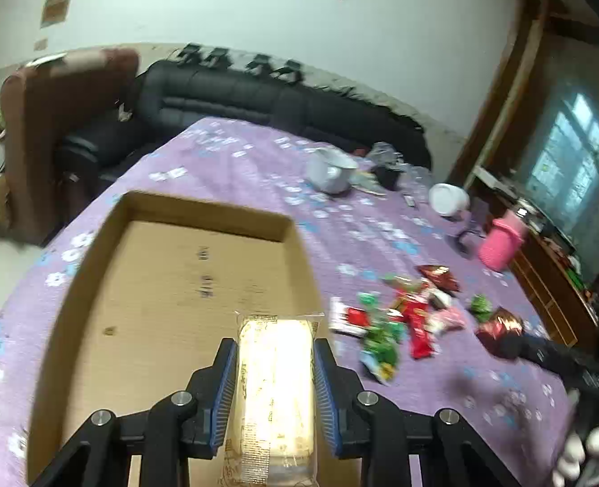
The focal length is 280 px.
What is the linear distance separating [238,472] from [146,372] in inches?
4.90

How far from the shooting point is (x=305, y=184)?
0.502m

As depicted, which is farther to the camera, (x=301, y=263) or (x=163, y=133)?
(x=163, y=133)

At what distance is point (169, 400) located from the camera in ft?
0.217

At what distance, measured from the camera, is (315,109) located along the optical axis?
4.593ft

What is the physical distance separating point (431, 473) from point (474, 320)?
0.397 metres

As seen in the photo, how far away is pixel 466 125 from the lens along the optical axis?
64.34 inches

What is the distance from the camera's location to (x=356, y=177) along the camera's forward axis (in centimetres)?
61.7

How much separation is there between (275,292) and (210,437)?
21.3cm

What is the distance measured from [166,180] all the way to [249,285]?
0.218 meters

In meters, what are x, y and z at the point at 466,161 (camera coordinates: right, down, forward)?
(1.092, -0.558, 1.521)

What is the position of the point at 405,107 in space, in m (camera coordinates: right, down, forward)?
(0.719, -0.915, 1.595)

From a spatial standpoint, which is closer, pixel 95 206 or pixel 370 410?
pixel 370 410

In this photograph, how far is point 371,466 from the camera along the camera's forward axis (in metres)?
0.047

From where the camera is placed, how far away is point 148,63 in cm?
129.0

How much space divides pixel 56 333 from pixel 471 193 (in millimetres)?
1819

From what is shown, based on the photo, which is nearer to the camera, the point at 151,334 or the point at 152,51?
the point at 151,334

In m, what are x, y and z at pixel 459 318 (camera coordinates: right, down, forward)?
(0.225, 0.097, 0.329)

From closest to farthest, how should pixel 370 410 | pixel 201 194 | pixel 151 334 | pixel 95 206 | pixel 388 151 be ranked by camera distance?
pixel 370 410, pixel 151 334, pixel 95 206, pixel 201 194, pixel 388 151

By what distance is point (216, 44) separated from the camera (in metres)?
1.301

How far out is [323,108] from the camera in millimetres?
1411

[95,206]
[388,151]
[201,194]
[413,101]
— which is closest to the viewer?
[95,206]

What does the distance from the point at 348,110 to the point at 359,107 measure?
87 millimetres
